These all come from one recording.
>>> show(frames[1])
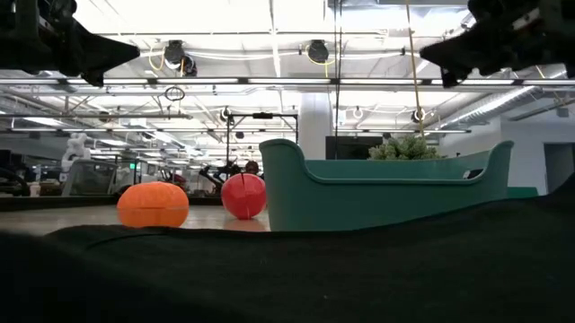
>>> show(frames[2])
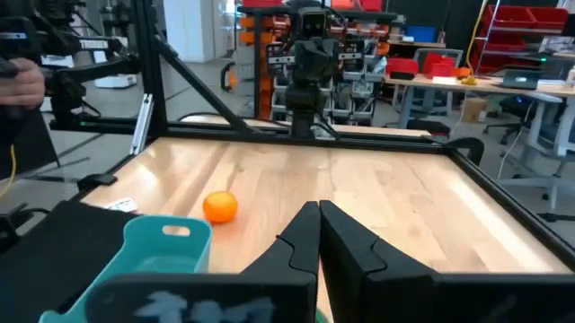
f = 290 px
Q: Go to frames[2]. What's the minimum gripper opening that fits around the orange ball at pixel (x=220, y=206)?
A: 5.2 centimeters
